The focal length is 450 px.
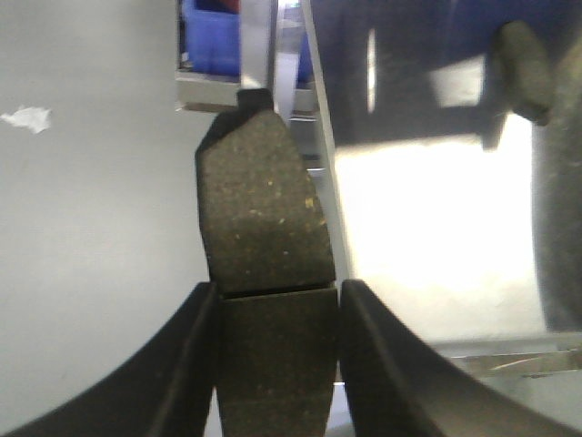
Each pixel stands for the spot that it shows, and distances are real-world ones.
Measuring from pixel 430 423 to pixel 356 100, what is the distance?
36.5cm

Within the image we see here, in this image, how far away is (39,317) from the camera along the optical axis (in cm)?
102.3

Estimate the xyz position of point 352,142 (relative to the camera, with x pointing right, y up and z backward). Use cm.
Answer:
(6.5, 5.0, -40.0)

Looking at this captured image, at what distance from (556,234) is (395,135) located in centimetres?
15.1

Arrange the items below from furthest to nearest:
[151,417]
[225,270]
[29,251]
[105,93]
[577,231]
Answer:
[105,93] → [29,251] → [577,231] → [225,270] → [151,417]

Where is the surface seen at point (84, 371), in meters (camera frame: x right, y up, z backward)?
(-0.441, -0.392, -1.019)

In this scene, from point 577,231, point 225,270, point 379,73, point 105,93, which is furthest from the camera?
point 105,93

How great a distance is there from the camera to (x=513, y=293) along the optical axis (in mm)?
335

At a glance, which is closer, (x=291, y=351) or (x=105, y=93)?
(x=291, y=351)

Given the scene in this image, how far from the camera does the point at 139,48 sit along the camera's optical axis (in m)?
1.429

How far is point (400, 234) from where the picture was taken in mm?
363

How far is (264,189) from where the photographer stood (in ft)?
0.410

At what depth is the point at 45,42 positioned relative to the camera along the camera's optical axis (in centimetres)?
137.2

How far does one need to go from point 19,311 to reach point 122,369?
1120 millimetres

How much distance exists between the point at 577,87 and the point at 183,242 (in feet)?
3.040

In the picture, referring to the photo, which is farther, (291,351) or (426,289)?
(426,289)

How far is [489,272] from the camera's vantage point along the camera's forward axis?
34.3 cm

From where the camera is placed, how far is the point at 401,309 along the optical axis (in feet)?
1.085

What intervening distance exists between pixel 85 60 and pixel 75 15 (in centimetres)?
20.0

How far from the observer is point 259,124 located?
0.133 metres

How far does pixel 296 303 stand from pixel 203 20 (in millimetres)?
1049

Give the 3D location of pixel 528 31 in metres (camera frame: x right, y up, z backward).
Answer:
(0.235, 0.157, -0.425)

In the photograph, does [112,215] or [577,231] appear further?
[112,215]
